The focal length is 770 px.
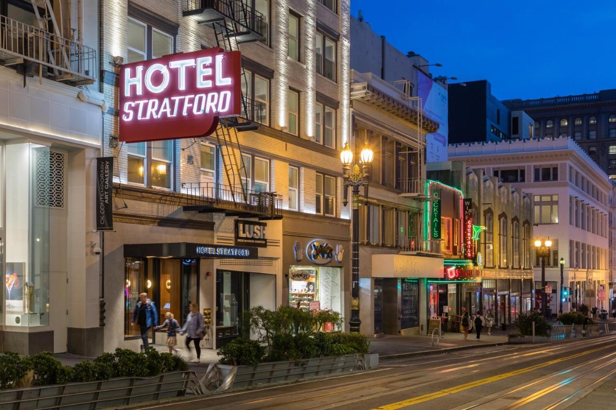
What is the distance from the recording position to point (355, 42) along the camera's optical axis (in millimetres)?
47375

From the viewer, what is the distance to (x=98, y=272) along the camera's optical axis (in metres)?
22.2

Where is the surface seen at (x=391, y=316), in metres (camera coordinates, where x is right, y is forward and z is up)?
(4.49, 41.81, -6.07)

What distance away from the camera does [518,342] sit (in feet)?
143

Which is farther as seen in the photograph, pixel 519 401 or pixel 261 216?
pixel 261 216

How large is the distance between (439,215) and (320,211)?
13078 millimetres

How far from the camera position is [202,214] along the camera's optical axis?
1062 inches

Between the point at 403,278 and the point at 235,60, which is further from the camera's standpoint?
the point at 403,278

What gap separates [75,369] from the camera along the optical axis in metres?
14.5

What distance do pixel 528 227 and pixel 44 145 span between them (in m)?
58.2

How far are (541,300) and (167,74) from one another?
65.1m

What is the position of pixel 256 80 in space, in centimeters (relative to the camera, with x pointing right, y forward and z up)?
(-207, 3088, 496)

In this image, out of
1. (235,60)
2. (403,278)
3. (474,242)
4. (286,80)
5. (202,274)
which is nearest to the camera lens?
(235,60)

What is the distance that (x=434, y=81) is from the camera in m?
68.6

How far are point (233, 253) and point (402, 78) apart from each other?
32938 millimetres

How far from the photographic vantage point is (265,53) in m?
31.3

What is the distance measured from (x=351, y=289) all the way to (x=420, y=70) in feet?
91.3

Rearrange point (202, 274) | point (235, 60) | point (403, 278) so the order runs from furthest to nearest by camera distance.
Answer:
point (403, 278)
point (202, 274)
point (235, 60)

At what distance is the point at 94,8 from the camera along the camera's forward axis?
22.4 m

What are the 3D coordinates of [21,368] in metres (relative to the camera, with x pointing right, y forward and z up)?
(-5.09, 13.73, -2.91)

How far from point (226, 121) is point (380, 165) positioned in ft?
53.3

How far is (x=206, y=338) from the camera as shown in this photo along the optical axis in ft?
88.3

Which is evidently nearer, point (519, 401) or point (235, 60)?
point (519, 401)
